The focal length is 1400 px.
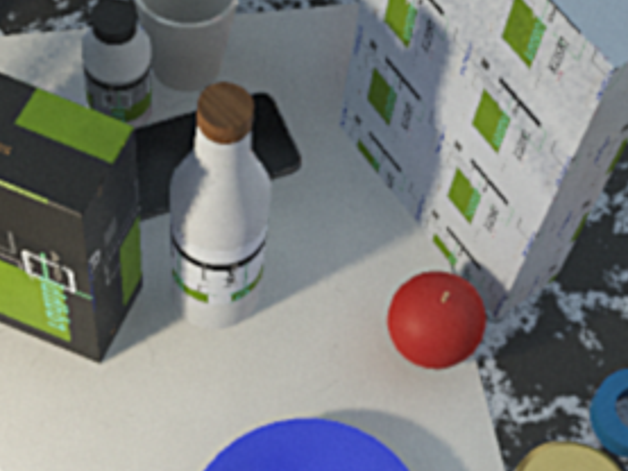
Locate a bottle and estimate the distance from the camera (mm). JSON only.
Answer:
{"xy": [218, 213], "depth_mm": 820}

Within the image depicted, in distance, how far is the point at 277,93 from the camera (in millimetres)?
1045

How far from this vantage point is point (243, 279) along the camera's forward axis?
0.90 meters

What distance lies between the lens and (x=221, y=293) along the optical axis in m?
0.90

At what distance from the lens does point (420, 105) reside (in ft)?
2.97

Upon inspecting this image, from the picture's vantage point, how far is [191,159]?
81.3 centimetres

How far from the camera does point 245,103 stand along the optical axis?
30.11 inches

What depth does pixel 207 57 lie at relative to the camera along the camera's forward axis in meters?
1.00

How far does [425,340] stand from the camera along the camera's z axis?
0.91 m
